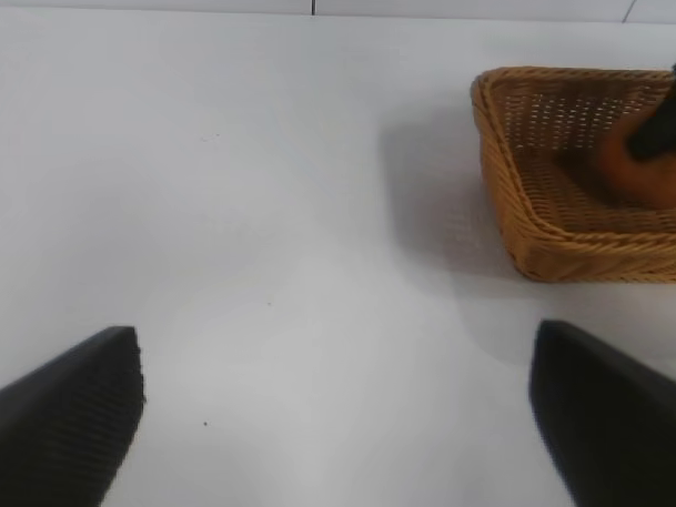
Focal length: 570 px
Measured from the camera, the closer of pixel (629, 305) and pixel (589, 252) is pixel (589, 252).
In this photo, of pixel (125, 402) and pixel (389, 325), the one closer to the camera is pixel (125, 402).
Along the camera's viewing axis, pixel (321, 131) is 55cm out.
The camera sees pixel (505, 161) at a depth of 43cm.
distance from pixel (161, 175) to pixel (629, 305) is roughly 40cm
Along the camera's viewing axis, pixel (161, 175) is 50cm out.
